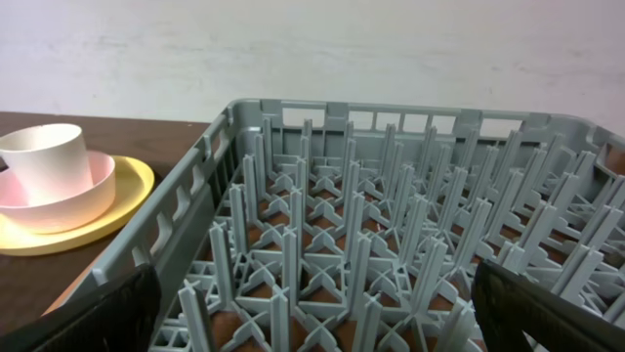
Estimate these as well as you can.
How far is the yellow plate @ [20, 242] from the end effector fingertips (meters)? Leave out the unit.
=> 0.367
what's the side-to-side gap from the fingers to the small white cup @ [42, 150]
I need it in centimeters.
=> 26.9 to the left
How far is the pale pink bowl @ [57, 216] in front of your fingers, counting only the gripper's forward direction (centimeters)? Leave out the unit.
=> 19.8
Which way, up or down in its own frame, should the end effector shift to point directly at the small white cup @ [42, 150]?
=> down
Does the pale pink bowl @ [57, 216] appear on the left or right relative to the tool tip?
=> left
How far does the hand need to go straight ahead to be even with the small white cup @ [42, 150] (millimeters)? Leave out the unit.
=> 222
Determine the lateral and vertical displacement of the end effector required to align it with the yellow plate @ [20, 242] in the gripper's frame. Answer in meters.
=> 0.292 to the left / 0.122 down
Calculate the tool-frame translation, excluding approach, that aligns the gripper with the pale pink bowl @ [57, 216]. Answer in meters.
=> 0.257 to the left / 0.099 down
